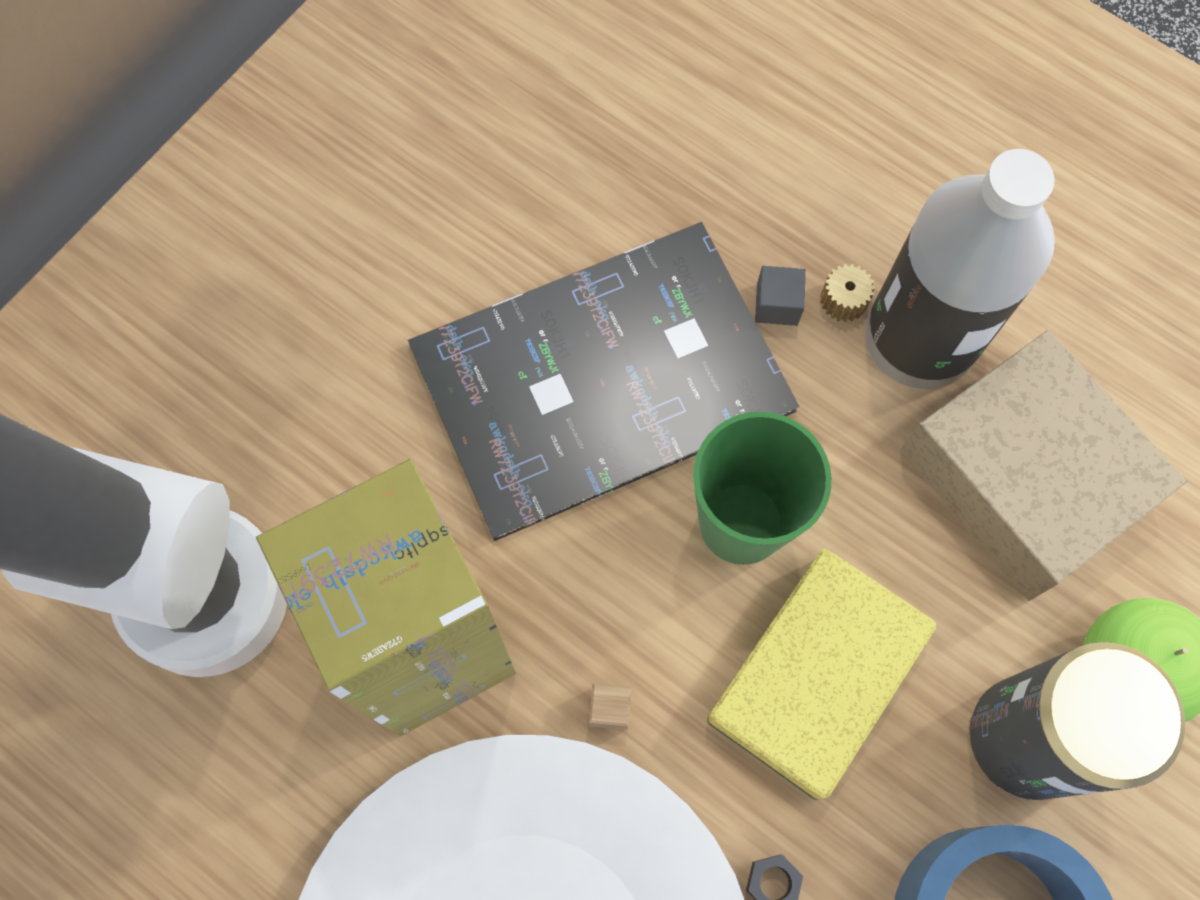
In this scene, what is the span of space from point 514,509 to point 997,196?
1.012ft

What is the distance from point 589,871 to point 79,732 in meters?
0.29

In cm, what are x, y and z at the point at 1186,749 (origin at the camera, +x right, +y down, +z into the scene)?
(32.0, 16.3, 68.5)

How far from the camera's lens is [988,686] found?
69.5 cm

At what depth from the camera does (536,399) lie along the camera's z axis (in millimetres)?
736

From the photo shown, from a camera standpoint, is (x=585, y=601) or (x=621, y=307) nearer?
(x=585, y=601)

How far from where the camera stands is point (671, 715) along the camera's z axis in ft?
2.26

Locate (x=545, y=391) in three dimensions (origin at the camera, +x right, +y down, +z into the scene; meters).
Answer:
(-0.032, -0.034, 0.737)

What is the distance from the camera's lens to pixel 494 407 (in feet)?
2.41

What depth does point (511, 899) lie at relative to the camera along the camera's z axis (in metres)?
0.66

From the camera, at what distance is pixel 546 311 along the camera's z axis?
75.3 cm

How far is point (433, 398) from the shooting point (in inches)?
28.97

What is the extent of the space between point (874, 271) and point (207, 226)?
414 millimetres

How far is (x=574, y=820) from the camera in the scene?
2.177ft

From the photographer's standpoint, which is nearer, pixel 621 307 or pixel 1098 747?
pixel 1098 747

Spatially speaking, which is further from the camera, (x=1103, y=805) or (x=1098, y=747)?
(x=1103, y=805)

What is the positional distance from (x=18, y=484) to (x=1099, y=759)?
46.2 cm
